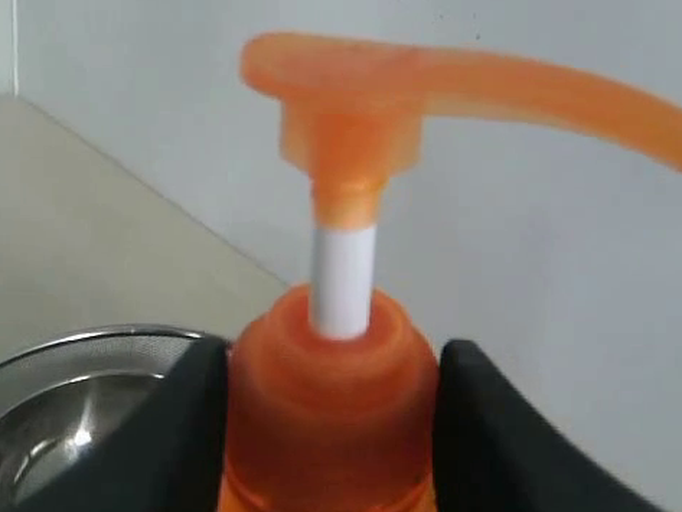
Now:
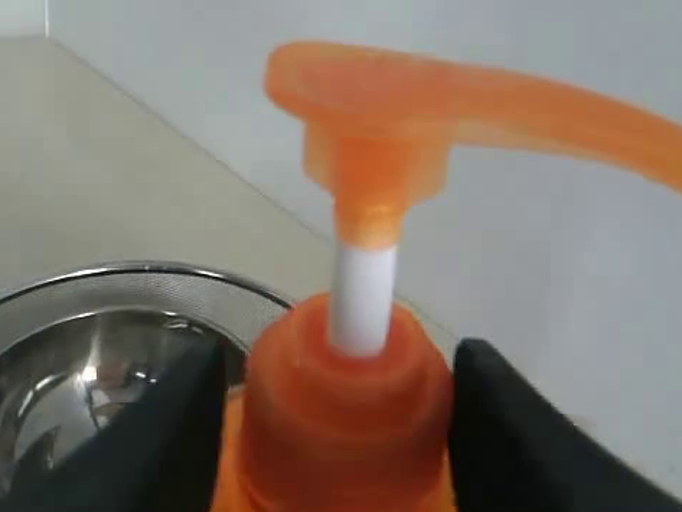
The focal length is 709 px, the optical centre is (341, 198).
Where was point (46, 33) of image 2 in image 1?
[16, 92]
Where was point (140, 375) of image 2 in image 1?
hidden
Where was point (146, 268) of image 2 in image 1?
[131, 332]
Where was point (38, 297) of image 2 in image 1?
[29, 364]
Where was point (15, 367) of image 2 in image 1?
[12, 431]
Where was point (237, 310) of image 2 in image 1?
hidden
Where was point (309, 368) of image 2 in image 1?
moved
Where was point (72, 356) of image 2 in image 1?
[66, 421]
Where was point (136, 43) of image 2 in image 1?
[108, 103]
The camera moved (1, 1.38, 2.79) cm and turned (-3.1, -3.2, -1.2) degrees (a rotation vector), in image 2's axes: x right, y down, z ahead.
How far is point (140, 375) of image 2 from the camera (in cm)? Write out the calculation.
Same point in image 1: hidden, so can't triangulate
Depth by eye ≈ 37.1 cm
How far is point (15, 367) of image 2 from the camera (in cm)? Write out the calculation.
Same point in image 1: (12, 431)
Lens distortion: small
With the camera's turn undone = (12, 431) rotated by (3.1, 3.2, 1.2) degrees = (59, 378)
Parallax in x = 59 - 15 = 44 px
Pixels from centre = 59 - 341 = -282 px
Depth = (focal length · move right - pixels from centre · move ahead) / parallax = (709 · 1 - (-282) · 2.79) / 44 = (709 - (-786.78)) / 44 = 1495.78 / 44 = 34.0 cm
